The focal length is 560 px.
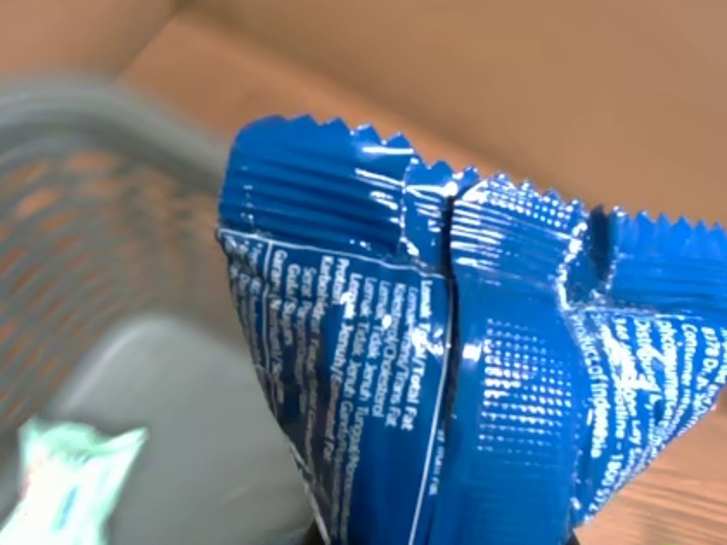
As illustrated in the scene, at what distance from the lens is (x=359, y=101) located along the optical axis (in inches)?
27.45

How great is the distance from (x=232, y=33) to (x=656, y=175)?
20.74 inches

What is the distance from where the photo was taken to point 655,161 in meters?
0.578

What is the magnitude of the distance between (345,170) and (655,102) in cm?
56.0

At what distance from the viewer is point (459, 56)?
0.592 metres

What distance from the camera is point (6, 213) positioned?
0.341 metres

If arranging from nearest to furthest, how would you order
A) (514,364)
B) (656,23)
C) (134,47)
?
(514,364) < (656,23) < (134,47)

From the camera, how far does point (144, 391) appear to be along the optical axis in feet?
1.638

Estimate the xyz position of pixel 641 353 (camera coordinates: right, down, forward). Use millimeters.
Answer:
(33, 10, 62)

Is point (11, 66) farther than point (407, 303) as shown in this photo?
Yes

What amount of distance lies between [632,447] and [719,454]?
2.165 feet

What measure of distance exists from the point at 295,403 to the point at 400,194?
0.028m

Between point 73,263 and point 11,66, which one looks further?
point 11,66

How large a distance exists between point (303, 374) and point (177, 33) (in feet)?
2.380

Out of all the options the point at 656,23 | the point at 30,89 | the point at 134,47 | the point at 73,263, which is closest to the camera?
the point at 30,89

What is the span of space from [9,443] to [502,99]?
0.549 metres

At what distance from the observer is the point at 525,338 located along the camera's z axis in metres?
0.060

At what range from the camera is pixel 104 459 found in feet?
1.488

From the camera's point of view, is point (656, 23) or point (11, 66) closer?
point (656, 23)

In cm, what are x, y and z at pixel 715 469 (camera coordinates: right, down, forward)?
(38.8, 21.8, 56.9)

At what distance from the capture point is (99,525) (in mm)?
438

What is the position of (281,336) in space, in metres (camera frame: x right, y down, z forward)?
(-0.009, 0.008, 0.068)

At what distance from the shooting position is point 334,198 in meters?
0.069
